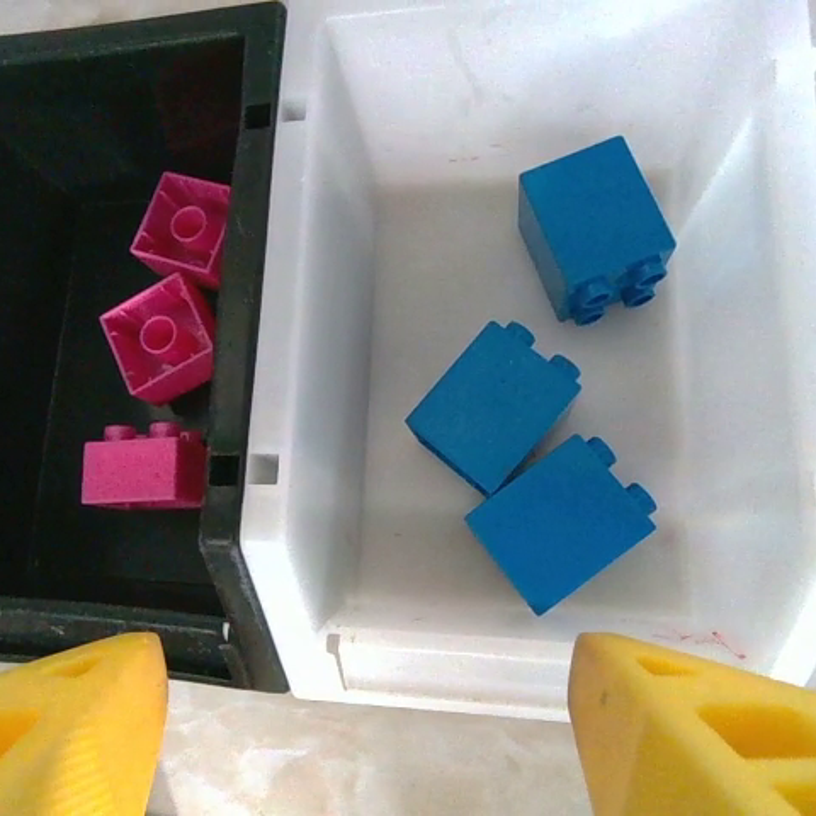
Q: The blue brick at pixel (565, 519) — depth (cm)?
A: 17.4 cm
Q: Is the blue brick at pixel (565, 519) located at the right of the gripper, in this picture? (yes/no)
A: yes
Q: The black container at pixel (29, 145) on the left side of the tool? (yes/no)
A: yes
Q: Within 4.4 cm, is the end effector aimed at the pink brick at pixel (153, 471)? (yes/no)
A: no
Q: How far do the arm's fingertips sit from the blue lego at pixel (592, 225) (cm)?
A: 14.6 cm
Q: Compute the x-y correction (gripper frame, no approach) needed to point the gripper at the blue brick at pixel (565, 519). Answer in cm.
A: right 5.2 cm; down 2.8 cm
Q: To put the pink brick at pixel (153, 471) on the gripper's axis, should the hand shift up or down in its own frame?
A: down
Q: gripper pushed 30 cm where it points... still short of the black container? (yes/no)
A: no
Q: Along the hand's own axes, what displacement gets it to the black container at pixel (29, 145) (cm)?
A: left 11.3 cm; up 5.7 cm; forward 17.4 cm
